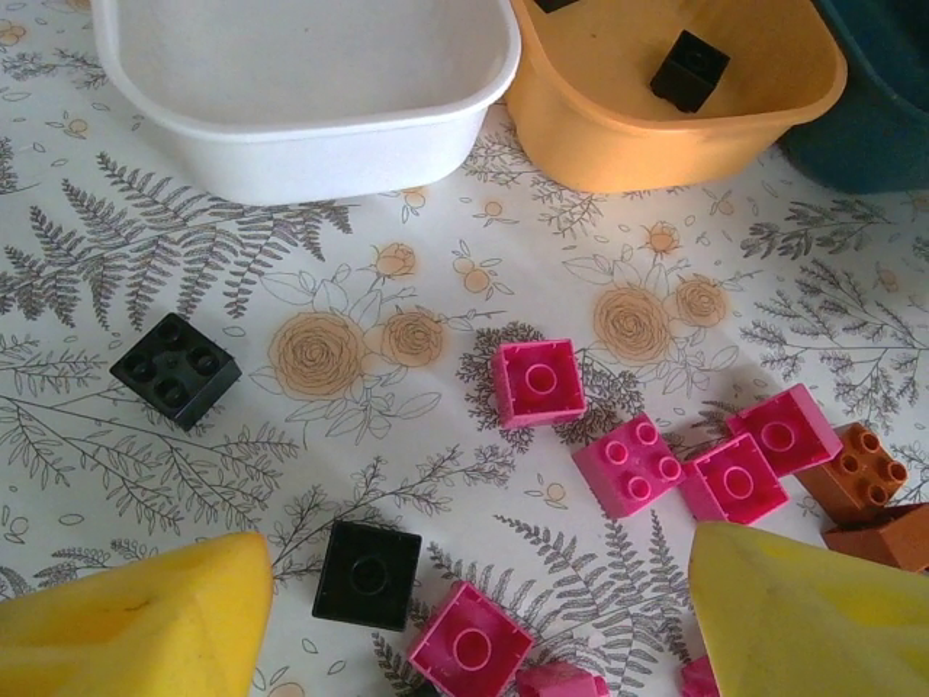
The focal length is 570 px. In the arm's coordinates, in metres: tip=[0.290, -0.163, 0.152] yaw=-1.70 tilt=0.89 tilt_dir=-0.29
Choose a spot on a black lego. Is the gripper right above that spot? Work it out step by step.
Black lego: pixel (366, 574)
Spot straight below the gripper: (418, 580)
Offset right in the image ≈ -0.018 m
Offset up in the image ≈ 0.003 m
Image right, in the arm's axes = (cos(yaw), sin(yaw)) = (cos(-1.70), sin(-1.70)) = (-0.129, -0.992)
Image up, in the arm's axes = (-sin(yaw), cos(yaw)) = (0.992, -0.129)
Move = offset right × image right + offset up × image up = -0.018 × (-0.129, -0.992) + 0.003 × (0.992, -0.129) = (0.005, 0.017) m
Goal = tip + move = (0.290, -0.163) + (0.005, 0.017) = (0.295, -0.146) m
Distance to move = √(0.005² + 0.017²) = 0.018 m
Lined up (within 0.02 m)? 0.018 < 0.02, so yes
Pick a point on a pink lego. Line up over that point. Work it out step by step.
Pink lego: pixel (468, 642)
Spot straight below the gripper: (418, 580)
Offset right in the image ≈ 0.018 m
Offset up in the image ≈ -0.020 m
Image right, in the arm's axes = (cos(yaw), sin(yaw)) = (cos(-1.70), sin(-1.70)) = (-0.129, -0.992)
Image up, in the arm's axes = (-sin(yaw), cos(yaw)) = (0.992, -0.129)
Move = offset right × image right + offset up × image up = 0.018 × (-0.129, -0.992) + (-0.020) × (0.992, -0.129) = (-0.022, -0.015) m
Goal = tip + move = (0.290, -0.163) + (-0.022, -0.015) = (0.268, -0.178) m
Distance to move = √((-0.022)² + (-0.015)²) = 0.027 m
Lined up before the move (within 0.02 m)? 0.027 ≥ 0.02, so no
